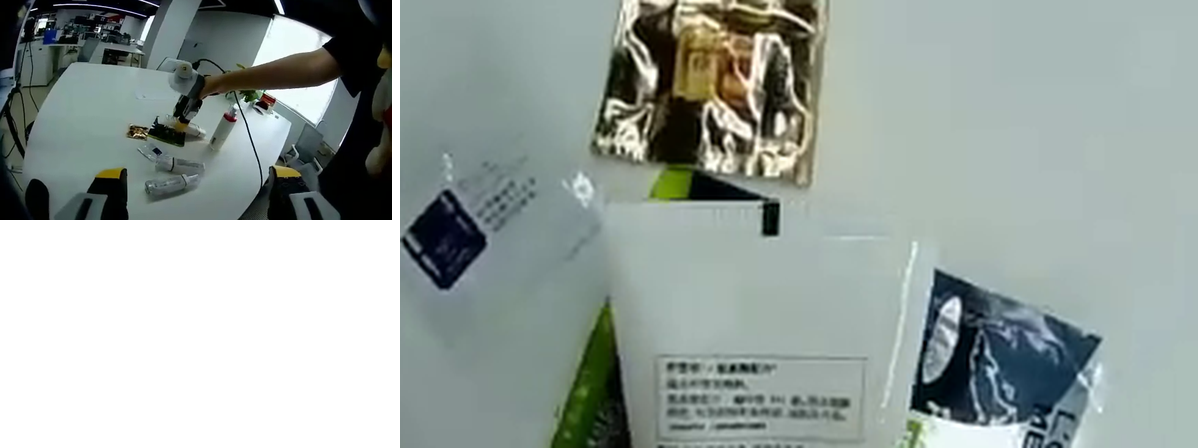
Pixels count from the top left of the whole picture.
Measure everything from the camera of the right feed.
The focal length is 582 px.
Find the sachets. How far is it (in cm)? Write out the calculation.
Position in the image: (714, 78)
Edges: (610, 60), (819, 89)
Size in pixels = sqrt((819 - 610)**2 + (89 - 60)**2) = 211 px
Real size ~ 6.5 cm
Distance from the camera = focal length * real size / size in pixels = 582 * 6.5 / 211 = 17.9 cm
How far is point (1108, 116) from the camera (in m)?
0.185
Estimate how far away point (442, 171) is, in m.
0.154
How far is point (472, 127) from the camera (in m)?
0.158
